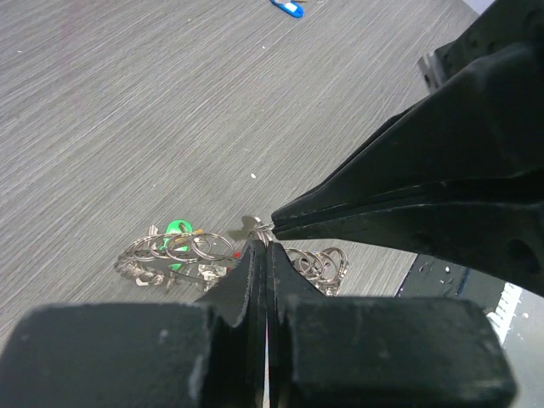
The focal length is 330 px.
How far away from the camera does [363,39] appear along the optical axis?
1.487 ft

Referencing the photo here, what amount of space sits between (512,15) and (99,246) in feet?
0.968

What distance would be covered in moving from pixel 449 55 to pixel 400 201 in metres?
0.044

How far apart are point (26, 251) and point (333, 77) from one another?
0.367 metres

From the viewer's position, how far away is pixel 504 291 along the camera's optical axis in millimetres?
374

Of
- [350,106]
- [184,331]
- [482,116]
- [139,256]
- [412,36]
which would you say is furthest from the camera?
[412,36]

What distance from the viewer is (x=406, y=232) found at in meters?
0.102

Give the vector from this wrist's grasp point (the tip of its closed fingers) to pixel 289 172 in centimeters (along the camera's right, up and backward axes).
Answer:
(2.1, 5.3, -20.2)

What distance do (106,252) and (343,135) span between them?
10.83 inches

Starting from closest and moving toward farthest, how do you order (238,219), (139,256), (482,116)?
1. (482,116)
2. (139,256)
3. (238,219)

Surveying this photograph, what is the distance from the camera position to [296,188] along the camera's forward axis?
347mm

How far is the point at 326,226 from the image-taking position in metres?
0.131

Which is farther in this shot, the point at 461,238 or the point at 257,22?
the point at 257,22

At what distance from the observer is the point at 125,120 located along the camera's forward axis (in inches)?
12.63

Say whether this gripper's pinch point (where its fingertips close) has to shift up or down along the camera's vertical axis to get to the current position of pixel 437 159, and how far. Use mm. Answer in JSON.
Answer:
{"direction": "up", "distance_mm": 29}

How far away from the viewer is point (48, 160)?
28.9cm

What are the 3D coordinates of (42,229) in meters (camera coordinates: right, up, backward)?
(-0.188, -0.020, -0.269)

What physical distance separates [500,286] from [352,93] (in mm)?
284

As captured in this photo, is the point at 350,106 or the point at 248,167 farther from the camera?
the point at 350,106

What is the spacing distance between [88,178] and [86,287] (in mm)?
95

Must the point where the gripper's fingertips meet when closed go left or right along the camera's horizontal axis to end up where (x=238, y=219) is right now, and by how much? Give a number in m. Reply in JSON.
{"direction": "left", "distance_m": 0.029}

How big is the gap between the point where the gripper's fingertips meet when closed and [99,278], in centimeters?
18.7

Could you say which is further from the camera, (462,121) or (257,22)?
(257,22)

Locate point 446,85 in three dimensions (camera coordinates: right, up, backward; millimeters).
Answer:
(35, 25, -67)

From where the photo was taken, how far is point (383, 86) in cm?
43.3

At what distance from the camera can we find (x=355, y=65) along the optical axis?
0.431 m

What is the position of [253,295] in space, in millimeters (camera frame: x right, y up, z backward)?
(-5, -23, -84)
